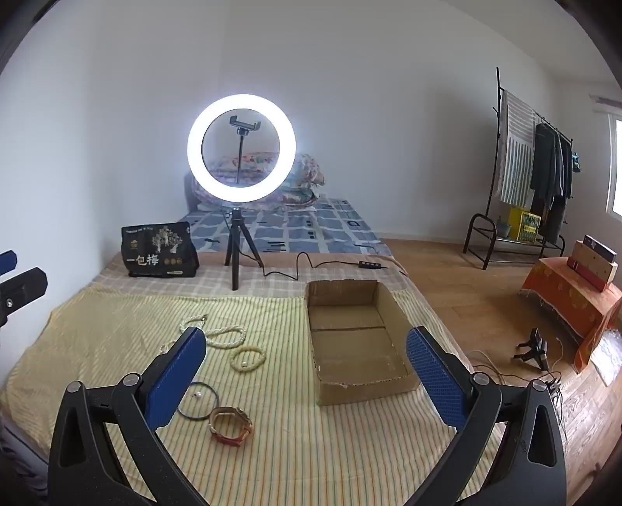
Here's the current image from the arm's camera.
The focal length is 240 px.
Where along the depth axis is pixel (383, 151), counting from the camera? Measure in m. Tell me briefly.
About 1.63 metres.
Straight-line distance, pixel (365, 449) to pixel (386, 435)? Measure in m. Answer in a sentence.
The distance is about 0.04 metres.
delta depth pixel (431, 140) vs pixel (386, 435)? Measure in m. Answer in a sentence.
Pixel (431, 140) is 1.32 metres farther back.
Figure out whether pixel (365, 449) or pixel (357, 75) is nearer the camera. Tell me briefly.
Pixel (365, 449), by the look of it.
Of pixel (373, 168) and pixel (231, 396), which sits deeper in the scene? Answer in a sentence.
I think pixel (373, 168).
